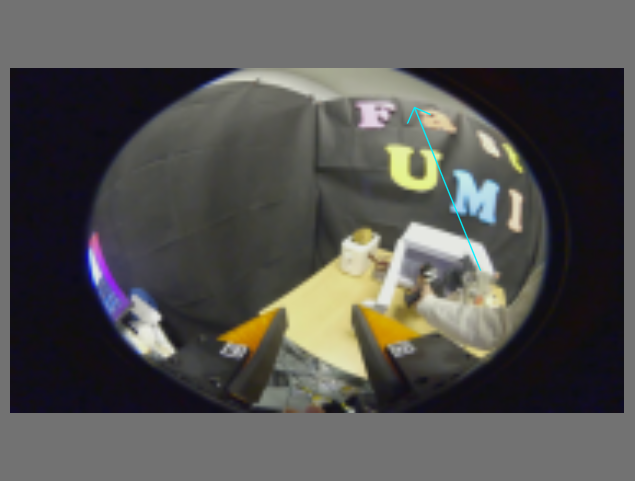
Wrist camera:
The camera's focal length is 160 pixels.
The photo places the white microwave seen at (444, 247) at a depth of 44.8 cm.
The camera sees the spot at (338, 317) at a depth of 49.9 cm.
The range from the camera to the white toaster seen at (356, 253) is 66.1 cm.
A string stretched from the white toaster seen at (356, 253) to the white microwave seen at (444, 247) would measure 39.1 cm.
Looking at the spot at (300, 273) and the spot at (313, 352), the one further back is the spot at (300, 273).
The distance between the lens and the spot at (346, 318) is 49.1 cm.
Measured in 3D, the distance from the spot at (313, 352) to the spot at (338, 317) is 18.2 cm.
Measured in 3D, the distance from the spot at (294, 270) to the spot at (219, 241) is 60.2 cm.
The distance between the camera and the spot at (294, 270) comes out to 109.6 cm.
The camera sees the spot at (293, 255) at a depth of 105.4 cm.
